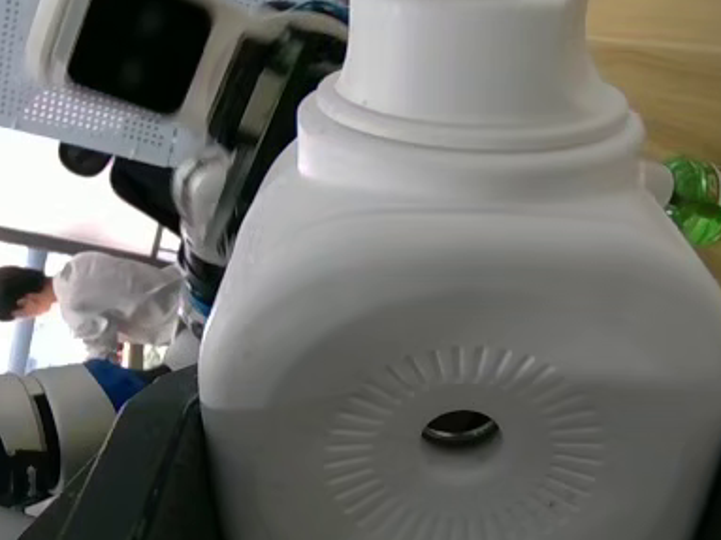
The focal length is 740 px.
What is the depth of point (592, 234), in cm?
6.8
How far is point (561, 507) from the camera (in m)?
0.08
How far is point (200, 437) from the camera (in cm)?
8.2
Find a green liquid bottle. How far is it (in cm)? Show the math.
Pixel: (704, 207)
Endpoints: (703, 161), (706, 246)
Apparent size = sqrt((706 - 703)**2 + (246 - 161)**2) = 85 px
Physical size ~ 4.4 cm
Distance from the camera = focal length * physical size / apparent size = 740 * 4.4 / 85 = 38.3 cm
